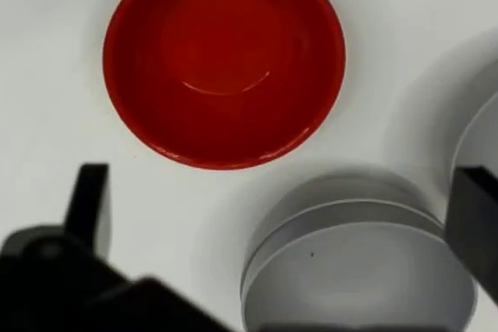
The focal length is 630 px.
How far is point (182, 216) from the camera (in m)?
0.55
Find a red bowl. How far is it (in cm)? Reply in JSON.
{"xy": [224, 43], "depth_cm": 47.8}
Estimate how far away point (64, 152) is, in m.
0.53
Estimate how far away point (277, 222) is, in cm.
48.6
